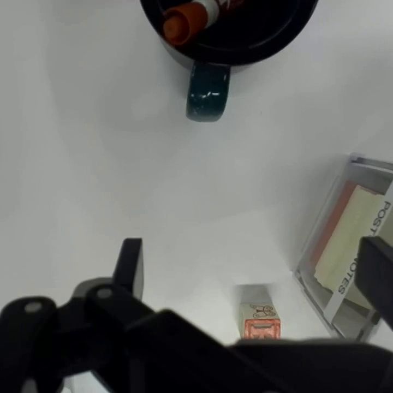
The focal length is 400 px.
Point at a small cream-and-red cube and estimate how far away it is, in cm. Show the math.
Position in the image: (260, 325)
Edges: (239, 319), (280, 319)
Apparent span = 280 - 239 = 41 px
Actual span ≈ 3.3 cm
Depth = focal length * actual span / apparent span = 400 * 3.3 / 41 = 32.2 cm
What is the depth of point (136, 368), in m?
0.096
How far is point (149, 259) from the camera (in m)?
0.355
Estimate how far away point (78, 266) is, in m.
0.357
